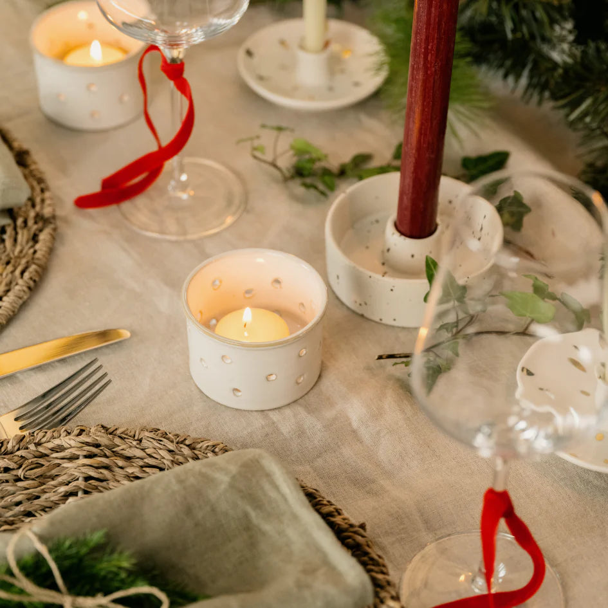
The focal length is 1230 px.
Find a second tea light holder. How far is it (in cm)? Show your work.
Location: (254, 359)
Edges: (254, 249), (255, 408)
Size in pixels = √((255 - 254)² + (408 - 249)²) = 159 px
Actual size ≈ 8.8 cm
Distance = focal length · actual size / size in pixels = 1230 · 8.8 / 159 = 68.1 cm
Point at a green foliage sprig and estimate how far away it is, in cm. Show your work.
Location: (356, 166)
Edges: (237, 141), (503, 166)
Size in pixels = √((503 - 237)² + (166 - 141)²) = 267 px
Actual size ≈ 17.8 cm
Distance = focal length · actual size / size in pixels = 1230 · 17.8 / 267 = 82.0 cm
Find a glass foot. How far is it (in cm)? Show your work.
Location: (464, 578)
Edges: (405, 572), (556, 575)
Size in pixels = √((556 - 405)² + (575 - 572)²) = 151 px
Actual size ≈ 7.5 cm
Distance = focal length · actual size / size in pixels = 1230 · 7.5 / 151 = 61.1 cm
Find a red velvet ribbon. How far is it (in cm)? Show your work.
Location: (151, 159)
Edges: (106, 206), (183, 64)
Size in pixels = √((183 - 106)² + (206 - 64)²) = 162 px
Actual size ≈ 10.4 cm
Distance = focal length · actual size / size in pixels = 1230 · 10.4 / 162 = 79.0 cm
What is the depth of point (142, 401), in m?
0.685
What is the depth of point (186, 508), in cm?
58.3
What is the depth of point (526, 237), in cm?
60.4
